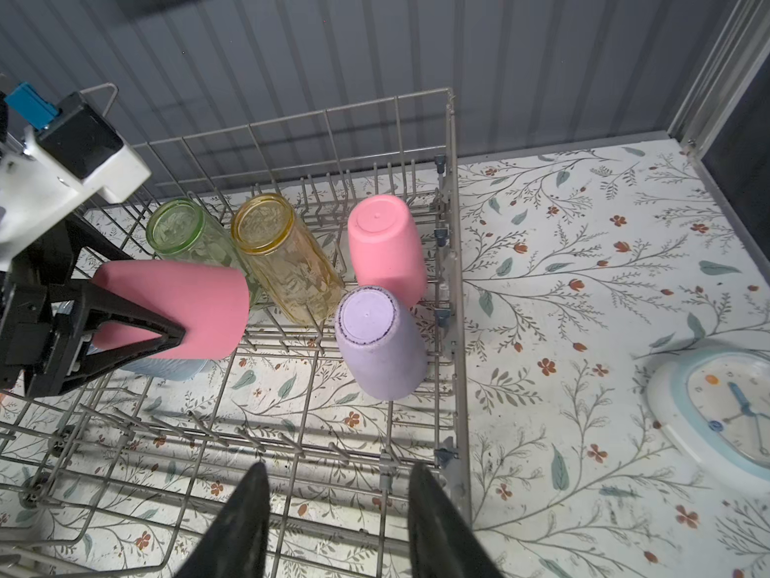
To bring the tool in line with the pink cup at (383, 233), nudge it right.
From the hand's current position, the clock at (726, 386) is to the right.
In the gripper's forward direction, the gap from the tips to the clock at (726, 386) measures 14.4 cm.
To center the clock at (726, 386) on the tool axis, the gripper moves 32.1 cm to the right and 10.2 cm down.
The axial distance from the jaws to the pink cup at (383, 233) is 22.3 cm.
